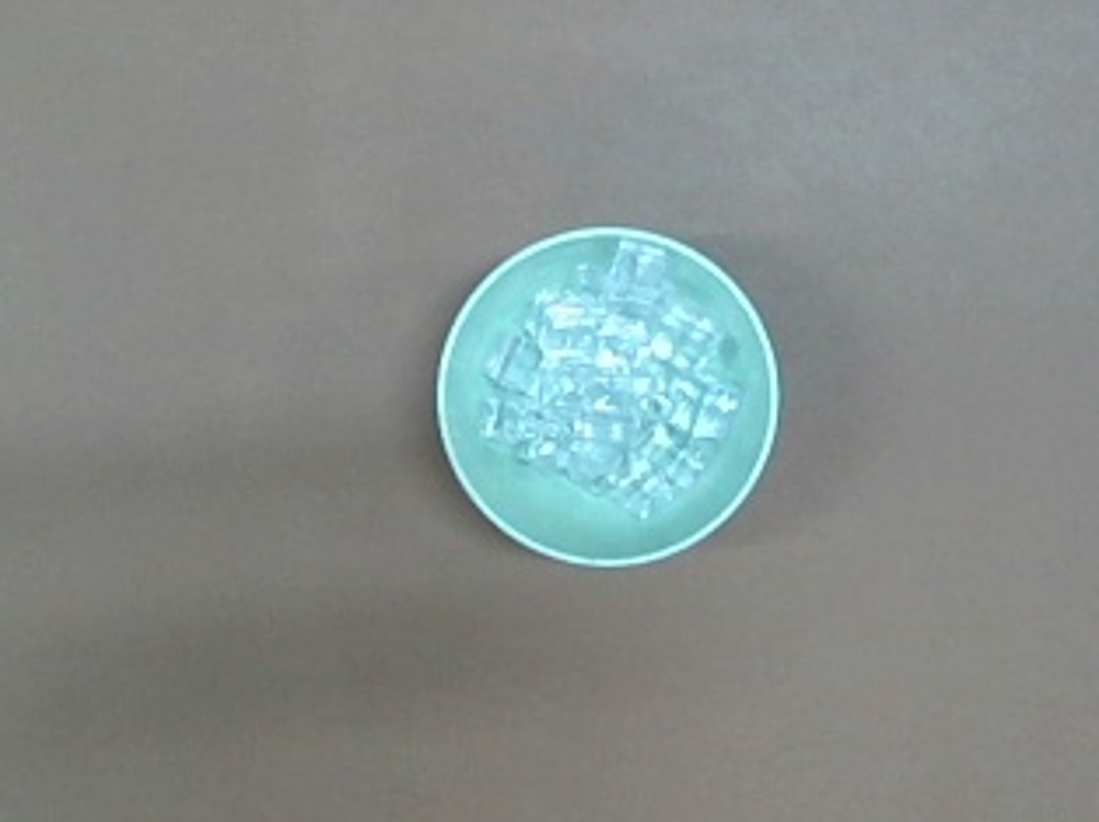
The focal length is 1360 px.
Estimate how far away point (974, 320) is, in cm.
58.5
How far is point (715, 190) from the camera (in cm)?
58.1
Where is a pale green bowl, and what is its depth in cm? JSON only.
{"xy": [537, 505], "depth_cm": 56.6}
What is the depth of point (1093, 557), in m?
0.59
